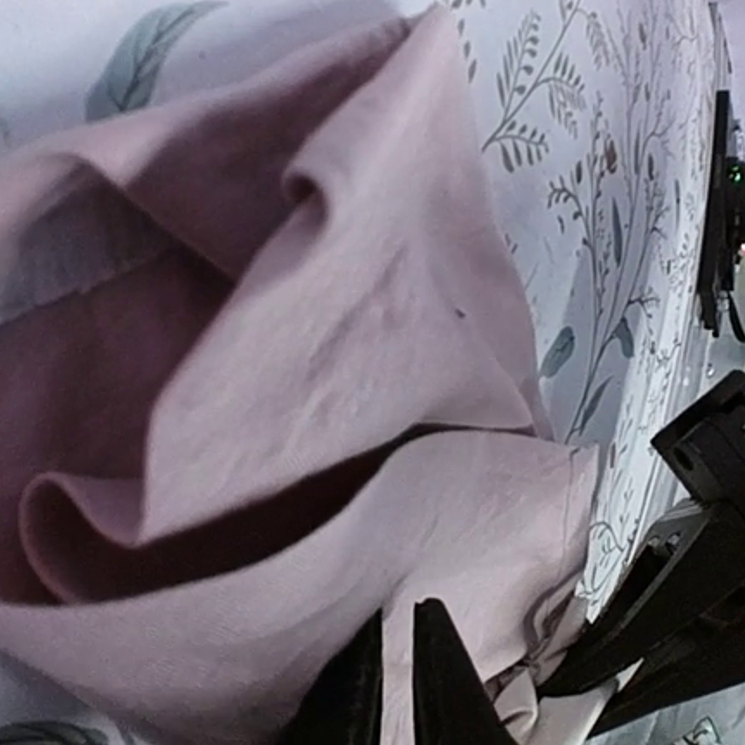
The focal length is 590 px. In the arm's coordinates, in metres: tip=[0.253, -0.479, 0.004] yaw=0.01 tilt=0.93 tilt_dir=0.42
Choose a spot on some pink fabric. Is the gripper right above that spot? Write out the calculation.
Pink fabric: pixel (166, 474)
Where the gripper would land: (388, 619)
Error right in the picture ≈ -0.039 m
Error up in the picture ≈ 0.039 m
Picture right, in the arm's axes = (cos(yaw), sin(yaw)) = (cos(0.01), sin(0.01)) = (1.000, 0.010)
Picture up, in the arm's axes = (-sin(yaw), cos(yaw)) = (-0.010, 1.000)
Move = error right × picture right + error up × picture up = -0.039 × (1.000, 0.010) + 0.039 × (-0.010, 1.000) = (-0.039, 0.039) m
New position = tip + move = (0.253, -0.479) + (-0.039, 0.039) = (0.214, -0.440) m
Length of the move = √((-0.039)² + 0.039²) = 0.055 m
Lined up (within 0.02 m)? 0.055 ≥ 0.02, so no
